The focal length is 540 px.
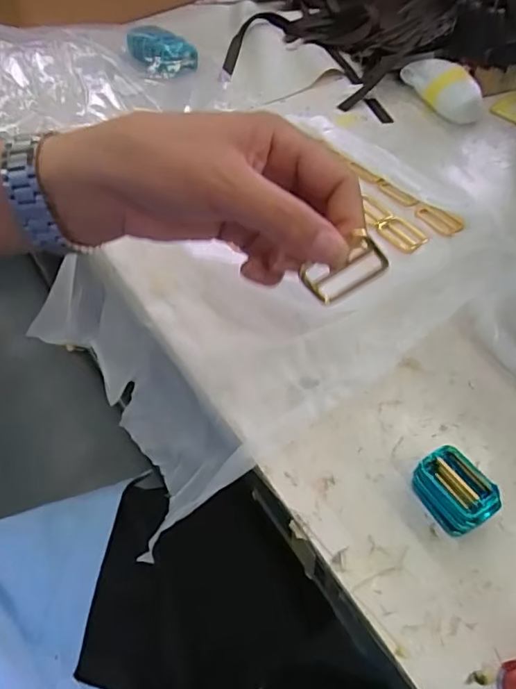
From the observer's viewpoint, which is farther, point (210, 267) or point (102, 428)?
point (102, 428)

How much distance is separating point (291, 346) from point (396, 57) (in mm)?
488

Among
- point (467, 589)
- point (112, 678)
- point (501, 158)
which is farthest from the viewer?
point (501, 158)

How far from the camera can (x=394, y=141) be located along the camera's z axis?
0.609 meters

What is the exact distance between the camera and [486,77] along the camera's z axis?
0.661 m

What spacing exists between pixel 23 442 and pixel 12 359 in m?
0.210

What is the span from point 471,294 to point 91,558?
0.344 metres

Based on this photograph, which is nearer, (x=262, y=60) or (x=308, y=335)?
(x=308, y=335)

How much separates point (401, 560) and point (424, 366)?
0.149 meters

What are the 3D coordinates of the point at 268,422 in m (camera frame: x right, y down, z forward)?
(0.007, 0.052, 0.360)

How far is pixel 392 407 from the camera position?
0.381m

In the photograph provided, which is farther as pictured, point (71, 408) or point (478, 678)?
point (71, 408)

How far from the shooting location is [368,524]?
0.328 meters

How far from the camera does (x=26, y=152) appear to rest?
27.3cm

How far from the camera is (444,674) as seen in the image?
27.8 cm

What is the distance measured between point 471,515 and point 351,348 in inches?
5.54

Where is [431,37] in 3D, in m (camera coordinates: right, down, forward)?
(0.217, -0.385, 0.672)

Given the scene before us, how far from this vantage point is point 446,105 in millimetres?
628

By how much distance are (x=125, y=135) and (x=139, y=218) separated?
0.043 meters

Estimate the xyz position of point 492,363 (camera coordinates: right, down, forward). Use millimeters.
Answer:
(176, 14, 401)

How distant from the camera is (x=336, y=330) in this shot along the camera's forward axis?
40.7cm

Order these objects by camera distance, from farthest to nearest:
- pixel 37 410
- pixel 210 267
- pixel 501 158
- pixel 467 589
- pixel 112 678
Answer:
pixel 37 410, pixel 501 158, pixel 210 267, pixel 112 678, pixel 467 589

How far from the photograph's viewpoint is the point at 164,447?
439mm
